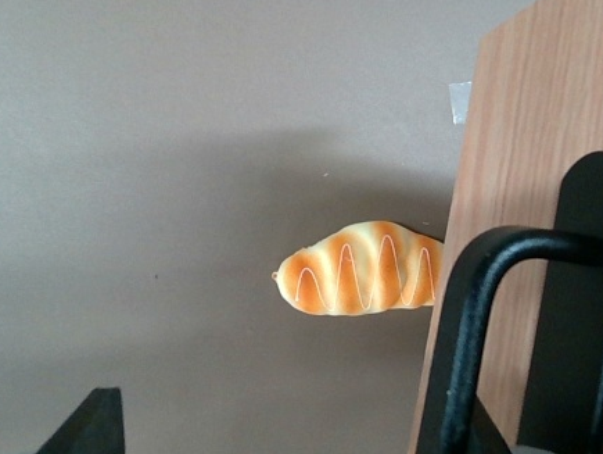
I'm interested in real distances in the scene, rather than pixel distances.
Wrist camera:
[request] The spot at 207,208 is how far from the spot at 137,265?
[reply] 61 millimetres
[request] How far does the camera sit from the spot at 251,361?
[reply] 386 millimetres
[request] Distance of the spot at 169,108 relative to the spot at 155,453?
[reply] 238 millimetres
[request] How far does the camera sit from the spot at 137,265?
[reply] 372 millimetres
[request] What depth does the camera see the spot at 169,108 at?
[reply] 368 millimetres
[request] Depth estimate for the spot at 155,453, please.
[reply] 383 millimetres
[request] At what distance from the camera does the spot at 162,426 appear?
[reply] 382 millimetres
